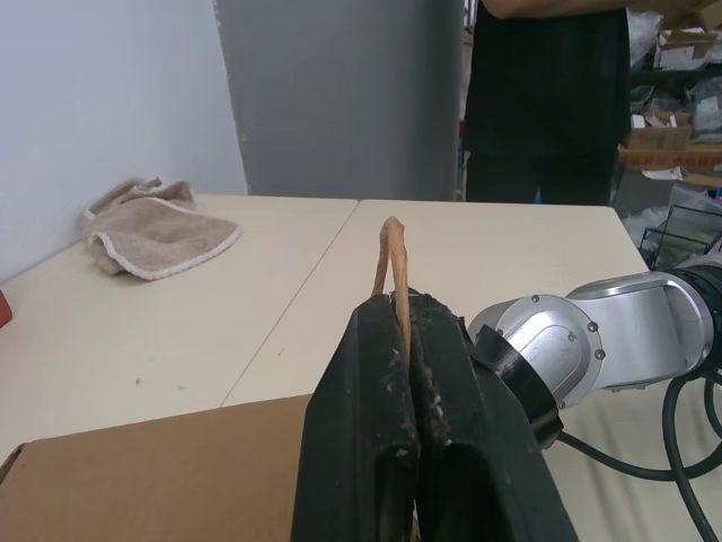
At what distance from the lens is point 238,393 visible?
374 millimetres

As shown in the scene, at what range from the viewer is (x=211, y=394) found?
1.228ft

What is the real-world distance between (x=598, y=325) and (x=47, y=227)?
0.673 meters

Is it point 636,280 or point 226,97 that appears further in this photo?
point 226,97

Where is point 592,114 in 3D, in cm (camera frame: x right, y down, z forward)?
(45.6, -31.3, 87.2)

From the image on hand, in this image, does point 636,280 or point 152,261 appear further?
point 152,261

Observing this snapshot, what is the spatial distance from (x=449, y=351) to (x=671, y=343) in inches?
8.47

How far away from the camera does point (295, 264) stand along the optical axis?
551 millimetres

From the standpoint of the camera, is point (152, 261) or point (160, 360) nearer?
point (160, 360)

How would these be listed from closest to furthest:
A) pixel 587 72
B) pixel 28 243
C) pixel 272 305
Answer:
pixel 272 305 → pixel 28 243 → pixel 587 72

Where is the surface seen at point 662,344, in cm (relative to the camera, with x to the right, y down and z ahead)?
(15.3, 3.7, 22.5)

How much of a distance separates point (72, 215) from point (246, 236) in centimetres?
25.7

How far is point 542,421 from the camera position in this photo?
205 millimetres

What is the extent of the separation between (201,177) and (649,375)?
0.845 meters

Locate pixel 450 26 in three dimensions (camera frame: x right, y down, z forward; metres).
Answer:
(0.187, -0.521, 0.935)

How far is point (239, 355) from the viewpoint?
0.413m

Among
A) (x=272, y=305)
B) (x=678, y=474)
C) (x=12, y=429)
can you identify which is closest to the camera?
(x=678, y=474)

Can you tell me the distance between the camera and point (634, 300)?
8.99 inches

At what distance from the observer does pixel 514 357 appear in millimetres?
206

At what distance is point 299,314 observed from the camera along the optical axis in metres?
0.461

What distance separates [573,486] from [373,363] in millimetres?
282

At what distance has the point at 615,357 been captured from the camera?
222mm

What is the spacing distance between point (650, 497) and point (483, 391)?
0.945ft
